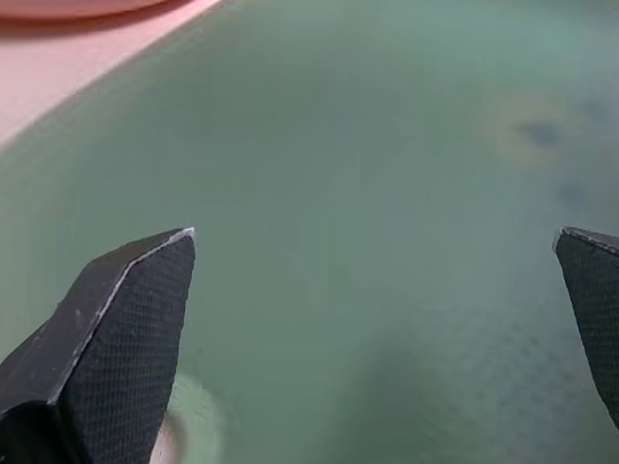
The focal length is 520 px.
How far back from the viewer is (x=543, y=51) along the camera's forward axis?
225 millimetres

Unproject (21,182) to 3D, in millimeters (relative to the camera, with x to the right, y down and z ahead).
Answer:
(-90, -16, 163)

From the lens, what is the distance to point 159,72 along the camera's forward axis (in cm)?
20.4

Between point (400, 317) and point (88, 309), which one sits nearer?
point (88, 309)

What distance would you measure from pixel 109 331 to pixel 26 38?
0.201 meters

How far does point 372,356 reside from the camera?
0.420 ft

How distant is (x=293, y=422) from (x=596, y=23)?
0.797 ft

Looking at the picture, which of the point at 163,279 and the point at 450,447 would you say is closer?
the point at 163,279

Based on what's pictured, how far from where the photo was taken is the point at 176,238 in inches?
3.70

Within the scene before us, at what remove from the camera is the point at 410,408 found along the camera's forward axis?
0.395 feet

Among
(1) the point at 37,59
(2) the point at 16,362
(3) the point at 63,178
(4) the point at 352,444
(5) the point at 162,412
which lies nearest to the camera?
(2) the point at 16,362

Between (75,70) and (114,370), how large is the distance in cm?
17.2

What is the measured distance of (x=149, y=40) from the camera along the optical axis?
0.222 m

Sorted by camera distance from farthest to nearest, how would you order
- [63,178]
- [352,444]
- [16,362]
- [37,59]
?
[37,59], [63,178], [352,444], [16,362]

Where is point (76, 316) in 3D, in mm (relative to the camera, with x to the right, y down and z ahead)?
(-30, 11, 69)

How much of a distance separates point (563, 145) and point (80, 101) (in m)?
0.178

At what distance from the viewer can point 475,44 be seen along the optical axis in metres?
0.227

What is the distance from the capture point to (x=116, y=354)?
7.0cm

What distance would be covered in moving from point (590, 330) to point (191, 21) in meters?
0.210

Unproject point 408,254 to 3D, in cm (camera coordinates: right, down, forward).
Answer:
(2.8, 0.6, 14.9)

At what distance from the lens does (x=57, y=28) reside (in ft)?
0.741

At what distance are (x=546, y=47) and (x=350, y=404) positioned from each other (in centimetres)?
19.1
